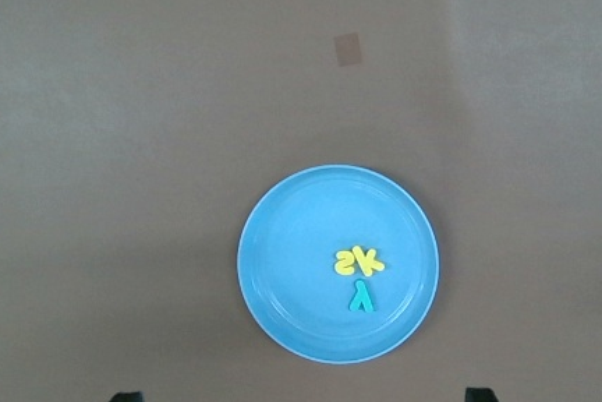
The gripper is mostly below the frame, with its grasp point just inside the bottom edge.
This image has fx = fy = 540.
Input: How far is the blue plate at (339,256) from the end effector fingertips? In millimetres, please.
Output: approximately 379 millimeters
